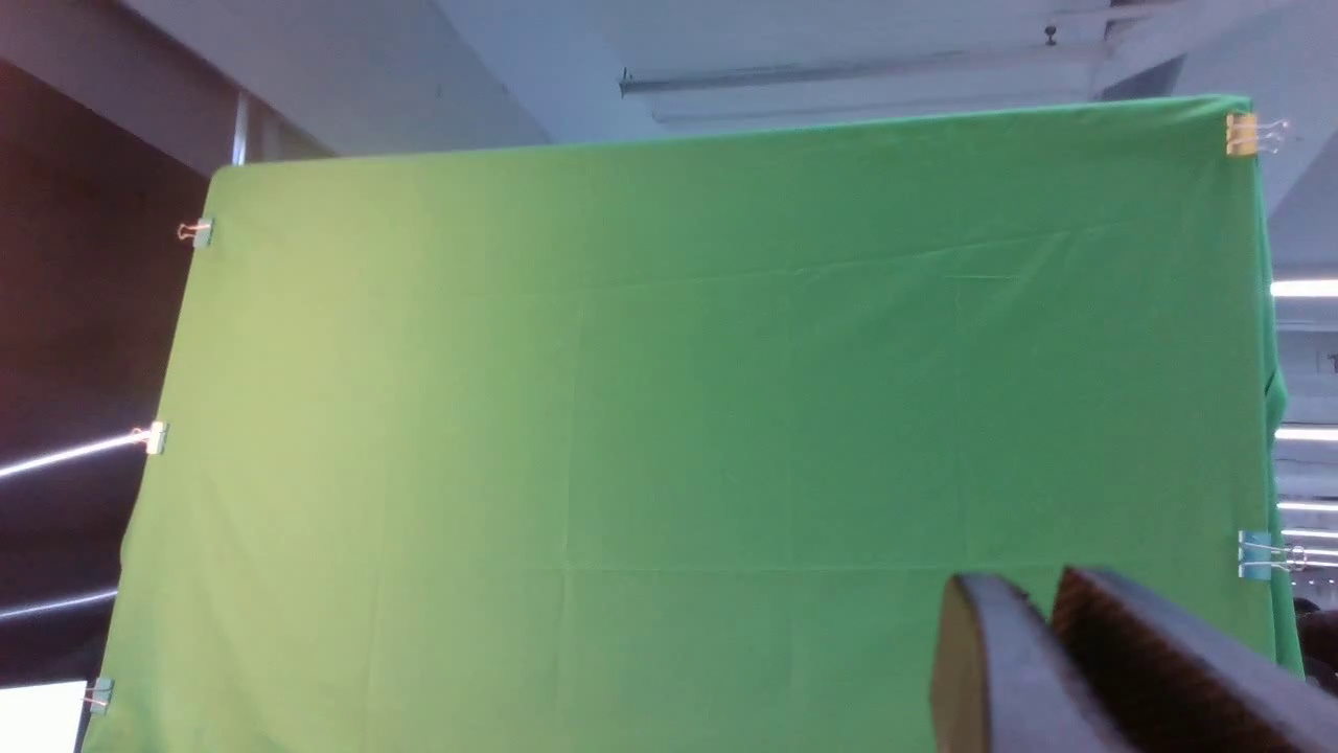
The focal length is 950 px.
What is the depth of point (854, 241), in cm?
64.3
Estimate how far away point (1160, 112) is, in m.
0.611
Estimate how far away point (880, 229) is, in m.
0.640
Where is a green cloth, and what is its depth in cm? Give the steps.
Position in the image: (679, 417)
Endpoints: (148, 437), (1280, 423)
Size in pixels = √((1280 - 148)² + (437 - 423)²) = 1132 px
True size ≈ 80.8 cm
Depth = focal length × true size / size in pixels = 950 × 80.8 / 1132 = 67.8 cm
